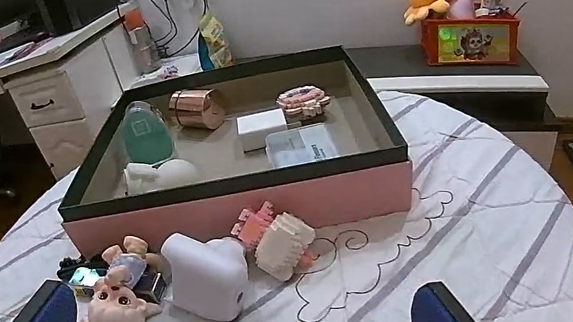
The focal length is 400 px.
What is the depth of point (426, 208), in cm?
29.0
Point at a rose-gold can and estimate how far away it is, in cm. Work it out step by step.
Pixel: (196, 109)
Edges: (169, 108), (224, 110)
Size in pixels = sqrt((224 - 169)^2 + (110 - 108)^2) = 55 px
Physical size: about 6.5 cm
Distance = focal length * physical size / size in pixels = 400 * 6.5 / 55 = 47.3 cm
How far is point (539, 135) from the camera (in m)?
1.004
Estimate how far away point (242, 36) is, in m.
1.509
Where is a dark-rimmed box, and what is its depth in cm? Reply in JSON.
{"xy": [359, 185], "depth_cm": 28.4}
